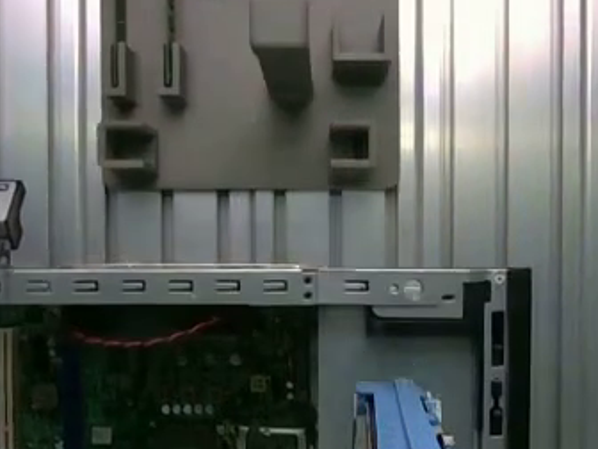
depth of the point at (557, 257) ... 0.492 m
the point at (45, 27) distance from lens ... 0.518 m
measured depth of the point at (237, 134) ... 0.501 m
the point at (157, 2) observed depth ... 0.504 m
the point at (136, 410) camera distance ... 0.483 m
the point at (31, 225) camera depth ... 0.510 m
the point at (48, 187) z distance from camera ... 0.512 m
